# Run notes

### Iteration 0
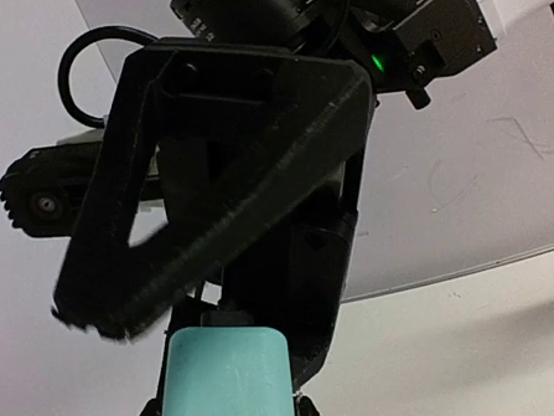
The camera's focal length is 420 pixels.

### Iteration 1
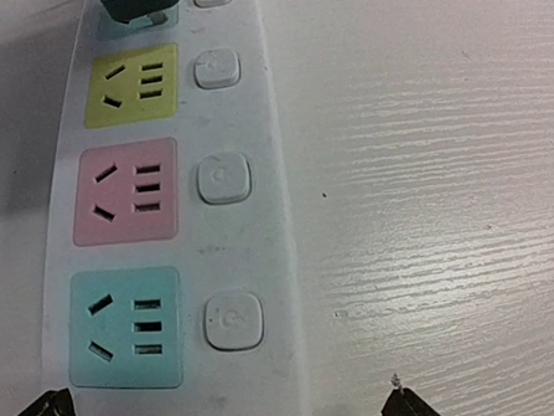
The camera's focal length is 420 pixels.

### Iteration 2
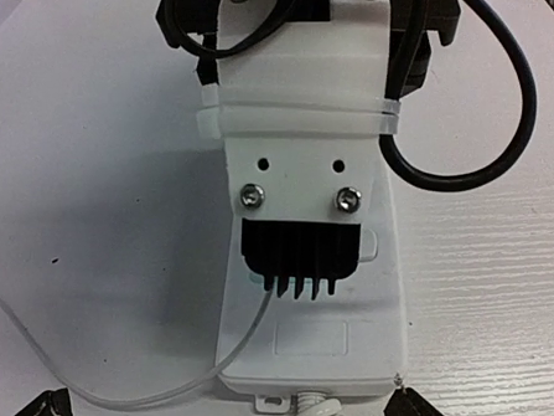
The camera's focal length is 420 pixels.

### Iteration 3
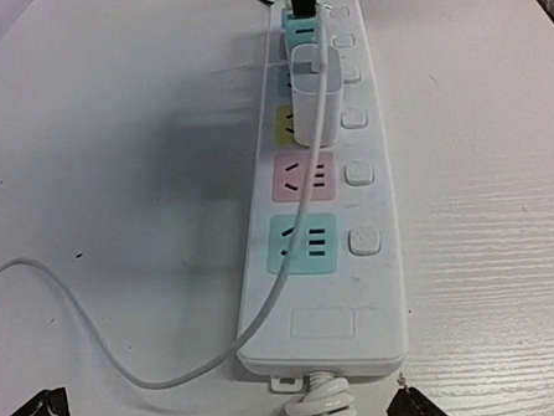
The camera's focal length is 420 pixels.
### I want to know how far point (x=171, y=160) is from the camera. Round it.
12 inches

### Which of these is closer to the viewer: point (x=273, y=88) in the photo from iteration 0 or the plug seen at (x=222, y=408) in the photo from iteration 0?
the plug seen at (x=222, y=408) in the photo from iteration 0

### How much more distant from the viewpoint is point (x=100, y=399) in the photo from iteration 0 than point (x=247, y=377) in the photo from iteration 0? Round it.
17 inches

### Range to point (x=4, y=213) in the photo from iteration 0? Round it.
18 inches

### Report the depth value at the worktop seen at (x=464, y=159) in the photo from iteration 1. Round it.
6 inches

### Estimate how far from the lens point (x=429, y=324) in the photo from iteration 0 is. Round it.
24 inches

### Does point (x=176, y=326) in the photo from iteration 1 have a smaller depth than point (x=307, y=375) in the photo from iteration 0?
yep

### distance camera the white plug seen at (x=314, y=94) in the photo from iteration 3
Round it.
8 inches

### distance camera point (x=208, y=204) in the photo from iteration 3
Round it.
11 inches

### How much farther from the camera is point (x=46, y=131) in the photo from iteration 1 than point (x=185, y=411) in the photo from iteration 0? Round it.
4 inches

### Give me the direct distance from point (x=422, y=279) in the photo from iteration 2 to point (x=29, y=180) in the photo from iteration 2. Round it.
11 inches

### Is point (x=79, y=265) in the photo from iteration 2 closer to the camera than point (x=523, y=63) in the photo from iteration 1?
nope

